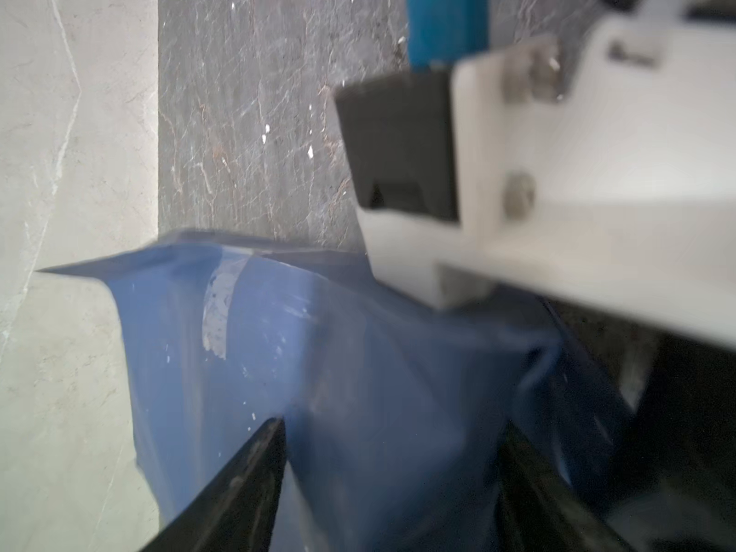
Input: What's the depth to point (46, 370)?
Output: Looks like 356 millimeters.
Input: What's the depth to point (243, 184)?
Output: Looks like 247 millimeters.
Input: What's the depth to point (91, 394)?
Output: Looks like 386 millimeters.
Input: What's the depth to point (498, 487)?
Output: Looks like 81 millimeters.
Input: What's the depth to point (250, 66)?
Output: Looks like 233 millimeters.
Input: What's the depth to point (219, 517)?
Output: Looks like 64 millimeters.
